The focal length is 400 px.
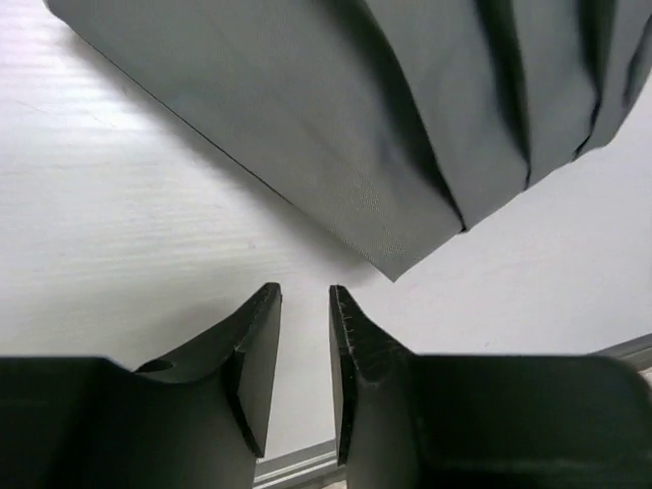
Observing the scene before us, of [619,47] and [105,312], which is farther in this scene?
[619,47]

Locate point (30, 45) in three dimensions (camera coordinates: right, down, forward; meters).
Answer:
(-0.117, -0.083, 0.161)

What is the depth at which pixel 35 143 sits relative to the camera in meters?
0.17

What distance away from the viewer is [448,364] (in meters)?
0.03

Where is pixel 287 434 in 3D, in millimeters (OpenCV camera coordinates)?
(-18, 113, 241)

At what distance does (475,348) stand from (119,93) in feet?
0.89

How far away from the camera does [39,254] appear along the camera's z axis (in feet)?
0.57

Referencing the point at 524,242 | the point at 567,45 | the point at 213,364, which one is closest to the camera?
the point at 213,364

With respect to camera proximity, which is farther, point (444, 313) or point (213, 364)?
point (444, 313)

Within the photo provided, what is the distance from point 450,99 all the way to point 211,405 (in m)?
0.19

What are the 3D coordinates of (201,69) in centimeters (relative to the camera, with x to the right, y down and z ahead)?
(-5.0, -7.6, 16.9)

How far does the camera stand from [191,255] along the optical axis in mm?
199

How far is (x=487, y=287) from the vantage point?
0.925 ft

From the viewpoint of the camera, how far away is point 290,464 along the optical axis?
0.25 m

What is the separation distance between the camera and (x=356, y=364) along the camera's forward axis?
75mm

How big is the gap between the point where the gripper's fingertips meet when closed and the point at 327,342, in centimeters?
9.2

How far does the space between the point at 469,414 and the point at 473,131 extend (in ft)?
0.68

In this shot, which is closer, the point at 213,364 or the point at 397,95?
the point at 213,364

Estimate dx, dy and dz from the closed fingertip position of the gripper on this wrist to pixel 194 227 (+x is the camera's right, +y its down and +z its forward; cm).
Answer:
(-5.6, -2.7, 4.8)

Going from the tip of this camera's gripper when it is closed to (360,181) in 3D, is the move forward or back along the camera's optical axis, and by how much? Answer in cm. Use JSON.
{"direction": "forward", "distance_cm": 4.8}

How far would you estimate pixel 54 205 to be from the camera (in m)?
0.17

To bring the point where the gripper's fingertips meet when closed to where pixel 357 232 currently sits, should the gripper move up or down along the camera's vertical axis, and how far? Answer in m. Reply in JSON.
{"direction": "up", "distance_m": 0.025}

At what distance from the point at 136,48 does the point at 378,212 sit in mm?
129

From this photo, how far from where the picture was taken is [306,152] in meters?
0.19

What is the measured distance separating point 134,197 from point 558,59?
0.738ft

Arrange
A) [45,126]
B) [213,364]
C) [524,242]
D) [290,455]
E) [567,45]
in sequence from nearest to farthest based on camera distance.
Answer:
[213,364] < [45,126] < [567,45] < [290,455] < [524,242]

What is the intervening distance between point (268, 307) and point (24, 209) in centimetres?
12.6
